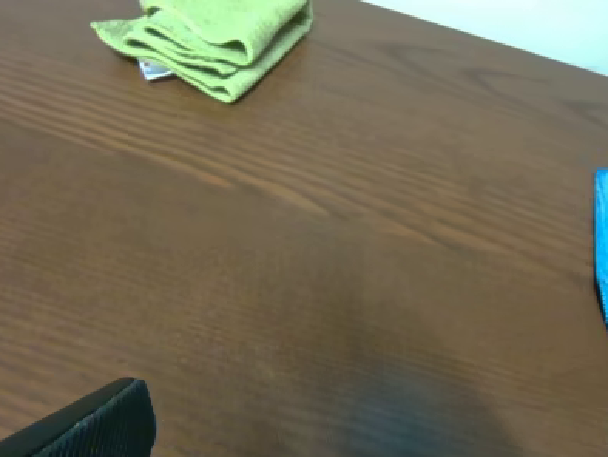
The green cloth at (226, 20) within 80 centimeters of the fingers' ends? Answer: yes
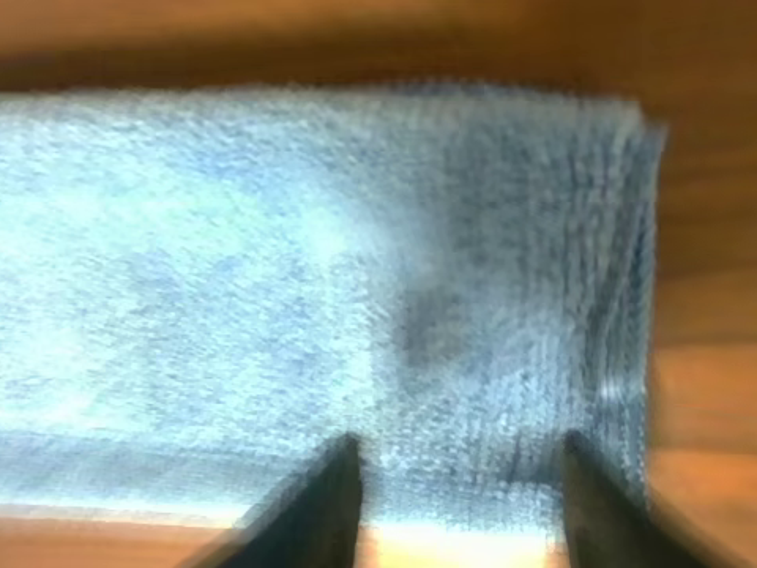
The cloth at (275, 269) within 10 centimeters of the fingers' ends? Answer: yes
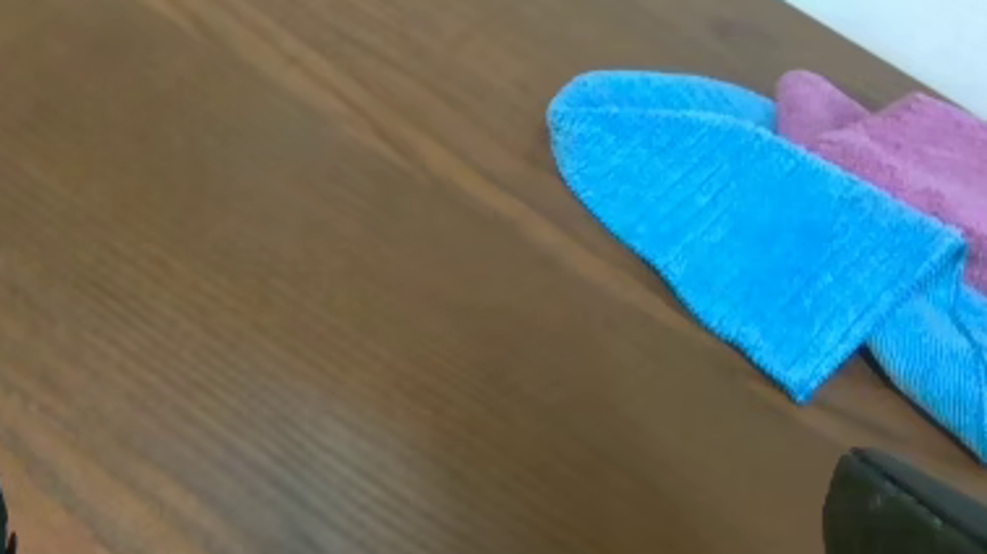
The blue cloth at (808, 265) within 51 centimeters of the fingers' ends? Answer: yes
